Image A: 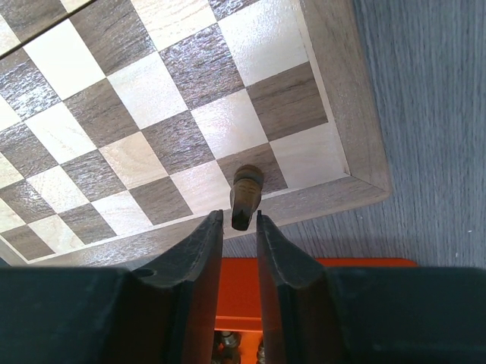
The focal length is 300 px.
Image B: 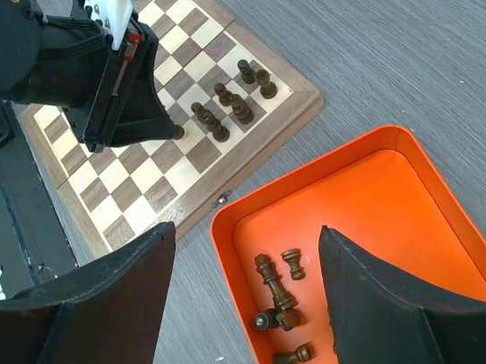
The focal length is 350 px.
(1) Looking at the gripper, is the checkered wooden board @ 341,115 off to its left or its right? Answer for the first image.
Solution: Confirmed: right.
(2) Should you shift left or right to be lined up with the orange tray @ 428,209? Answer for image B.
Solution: For the orange tray @ 428,209, it's right.
